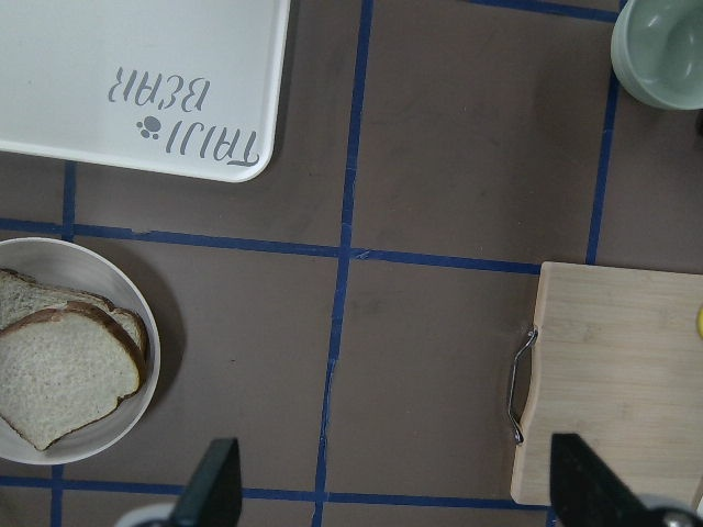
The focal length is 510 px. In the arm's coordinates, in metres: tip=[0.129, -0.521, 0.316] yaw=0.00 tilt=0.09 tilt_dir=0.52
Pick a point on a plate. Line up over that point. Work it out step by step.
Plate: at (57, 262)
Where the gripper would land: (342, 309)
Gap right in the picture ≈ -0.251 m
Gap up in the picture ≈ 0.048 m
Picture right, in the arm's axes = (cos(yaw), sin(yaw)) = (cos(0.00), sin(0.00)) = (1.000, 0.000)
Picture up, in the arm's axes = (-sin(yaw), cos(yaw)) = (0.000, 1.000)
Move = gap right × picture right + gap up × picture up = -0.251 × (1.000, 0.000) + 0.048 × (0.000, 1.000) = (-0.251, 0.048) m
Target = tip + move = (0.129, -0.521) + (-0.251, 0.048) = (-0.122, -0.473) m
Distance to move = √((-0.251)² + 0.048²) = 0.256 m
Lined up already (within 0.02 m)? 0.256 ≥ 0.02, so no
